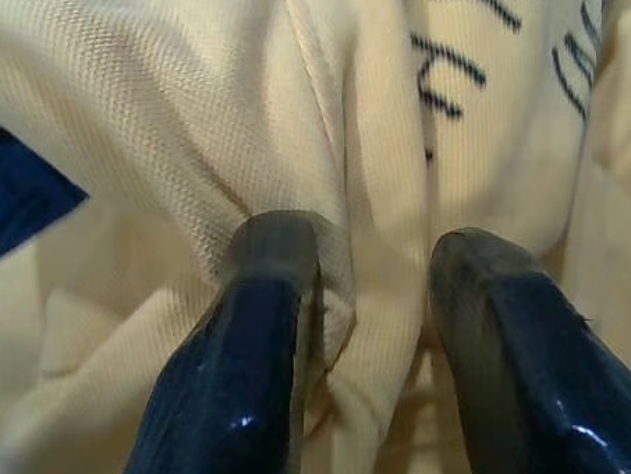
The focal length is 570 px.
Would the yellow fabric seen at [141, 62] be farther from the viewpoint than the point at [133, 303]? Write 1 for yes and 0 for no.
0
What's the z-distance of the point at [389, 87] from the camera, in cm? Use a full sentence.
The distance from the camera to the point at [389, 87] is 11.2 cm.
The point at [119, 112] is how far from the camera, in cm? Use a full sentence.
The distance from the camera to the point at [119, 112] is 9.1 cm.
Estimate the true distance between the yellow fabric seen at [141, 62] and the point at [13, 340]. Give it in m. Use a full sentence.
Taking depth into account, the yellow fabric seen at [141, 62] and the point at [13, 340] are 0.078 m apart.
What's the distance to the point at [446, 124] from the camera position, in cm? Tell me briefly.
The point at [446, 124] is at a depth of 12.2 cm.
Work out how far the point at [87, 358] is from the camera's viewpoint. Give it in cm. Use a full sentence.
The point at [87, 358] appears at a camera distance of 11.6 cm.
